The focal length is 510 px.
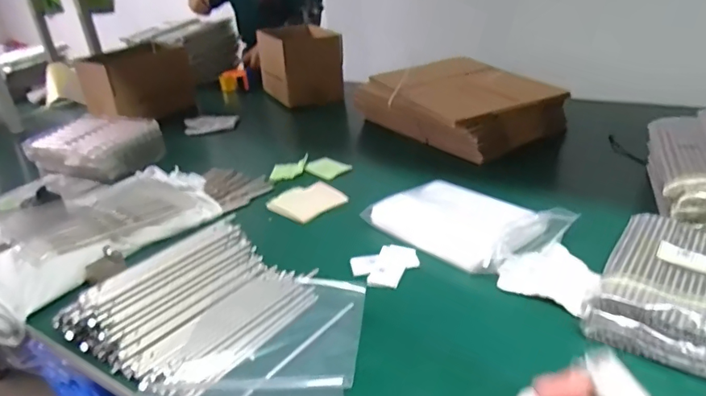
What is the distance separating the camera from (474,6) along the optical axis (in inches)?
75.66

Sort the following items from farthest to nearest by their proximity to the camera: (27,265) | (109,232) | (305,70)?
(305,70) > (109,232) > (27,265)

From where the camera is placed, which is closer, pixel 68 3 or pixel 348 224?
pixel 348 224

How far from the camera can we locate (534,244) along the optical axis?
0.773 meters

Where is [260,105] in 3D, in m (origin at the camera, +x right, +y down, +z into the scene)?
(-0.277, -0.280, 1.541)

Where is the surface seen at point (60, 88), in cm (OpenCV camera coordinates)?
(-95.0, -35.8, 166.6)

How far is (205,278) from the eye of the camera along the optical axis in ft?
2.288

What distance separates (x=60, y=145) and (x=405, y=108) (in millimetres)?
742

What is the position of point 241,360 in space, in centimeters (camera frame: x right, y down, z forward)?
(-12.9, 18.8, 59.0)

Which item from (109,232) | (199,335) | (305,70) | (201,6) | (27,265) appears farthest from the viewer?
(201,6)

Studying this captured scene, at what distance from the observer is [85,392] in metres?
1.224

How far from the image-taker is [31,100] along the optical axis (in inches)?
63.41

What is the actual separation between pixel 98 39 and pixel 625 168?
1484 mm

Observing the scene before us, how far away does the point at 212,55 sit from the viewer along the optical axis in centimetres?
158.2

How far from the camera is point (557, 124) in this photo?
1096 mm

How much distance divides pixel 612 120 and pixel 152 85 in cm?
116.5

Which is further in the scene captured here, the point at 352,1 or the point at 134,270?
the point at 352,1

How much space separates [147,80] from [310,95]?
0.449m

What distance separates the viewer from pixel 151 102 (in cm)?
143.5

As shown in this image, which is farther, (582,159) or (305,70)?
(305,70)

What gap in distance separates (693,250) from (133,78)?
1.306 metres

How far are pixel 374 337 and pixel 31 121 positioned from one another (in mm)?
1372

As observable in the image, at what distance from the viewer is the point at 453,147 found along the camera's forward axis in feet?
3.463
